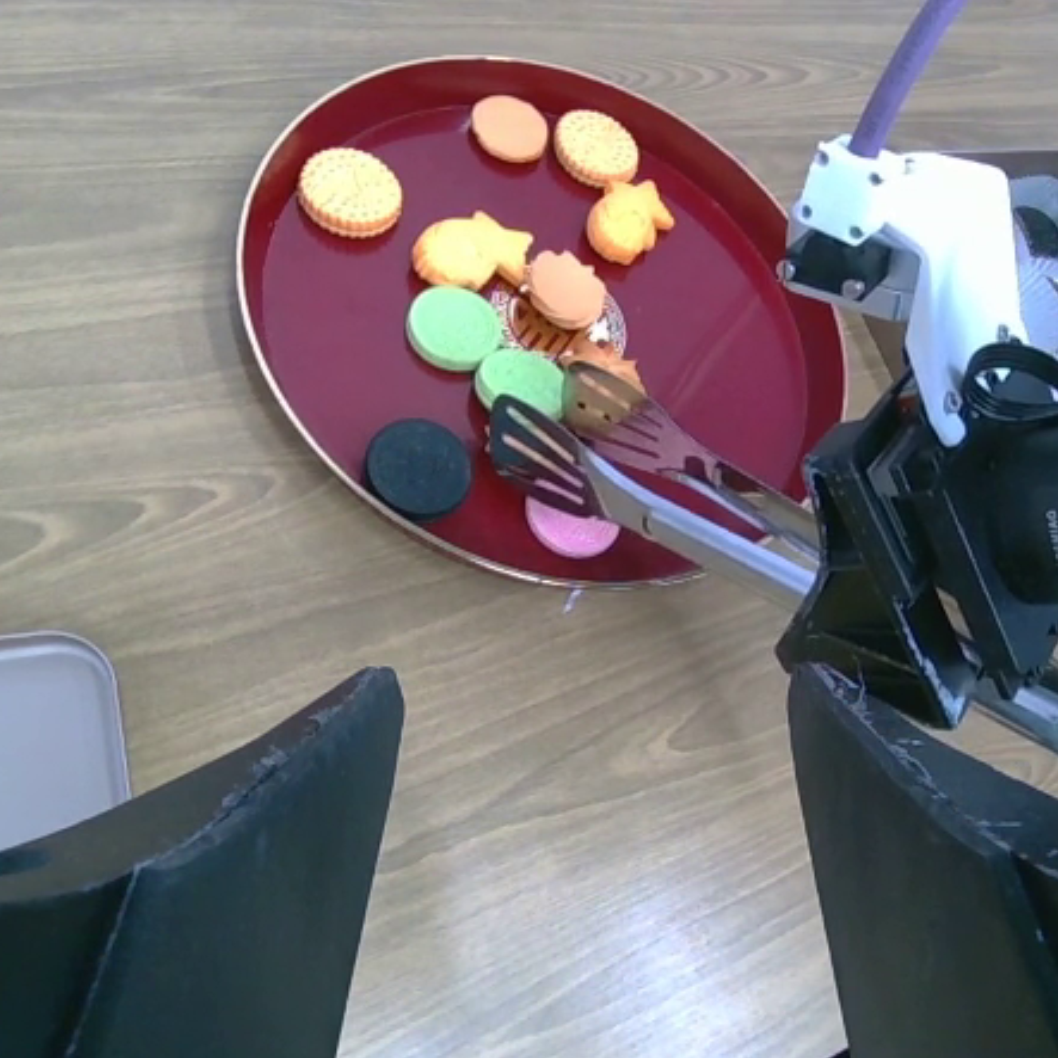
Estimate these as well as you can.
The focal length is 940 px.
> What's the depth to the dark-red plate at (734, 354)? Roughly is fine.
0.49 meters
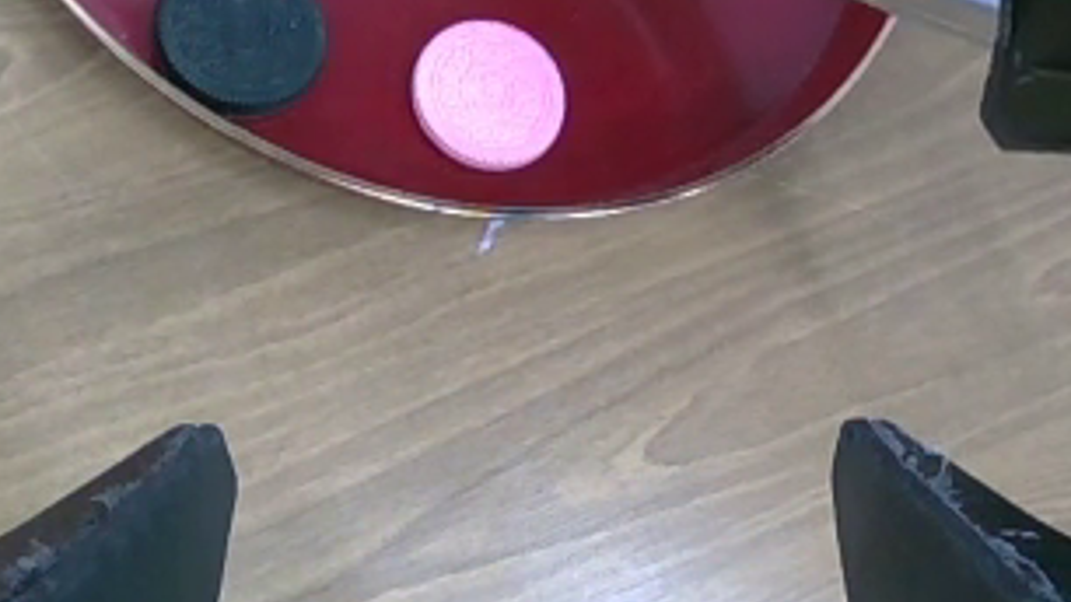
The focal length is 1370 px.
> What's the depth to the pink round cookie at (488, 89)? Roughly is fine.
0.39 meters
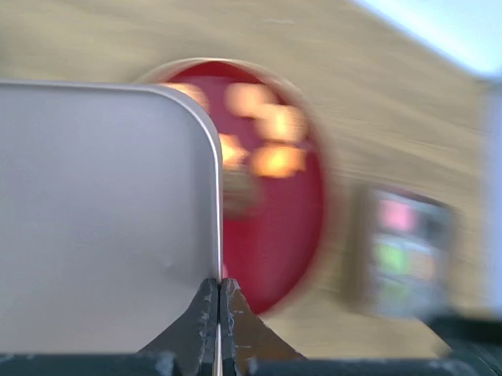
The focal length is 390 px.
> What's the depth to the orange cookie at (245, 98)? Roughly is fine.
0.47 meters
